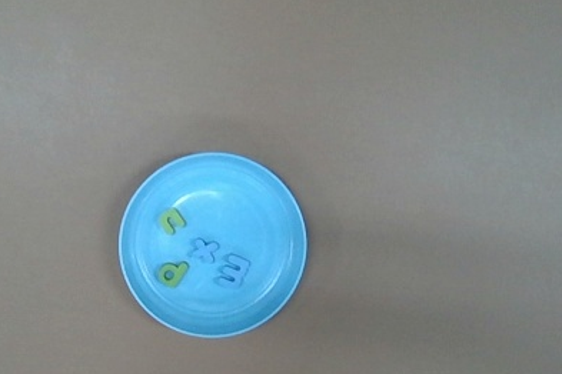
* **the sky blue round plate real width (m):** 0.200
